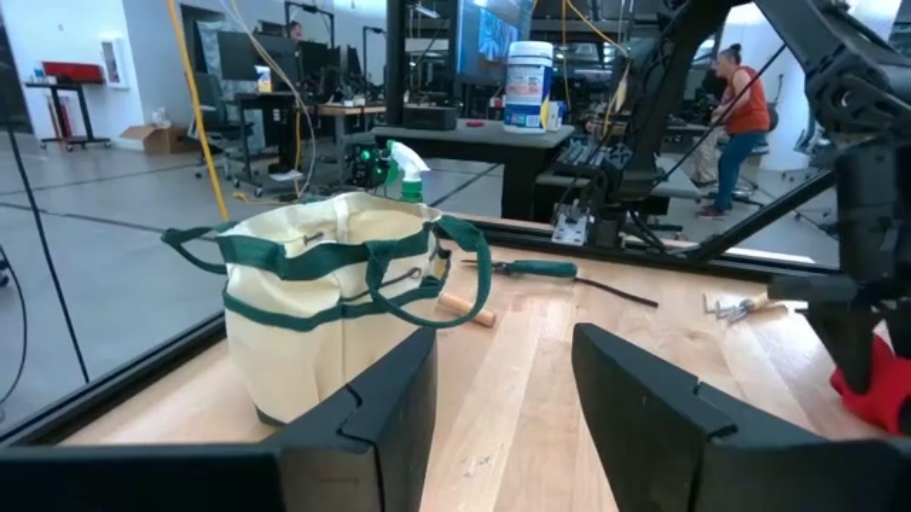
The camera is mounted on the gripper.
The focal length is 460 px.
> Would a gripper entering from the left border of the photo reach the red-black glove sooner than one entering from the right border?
no
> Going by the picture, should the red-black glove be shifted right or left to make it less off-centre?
left
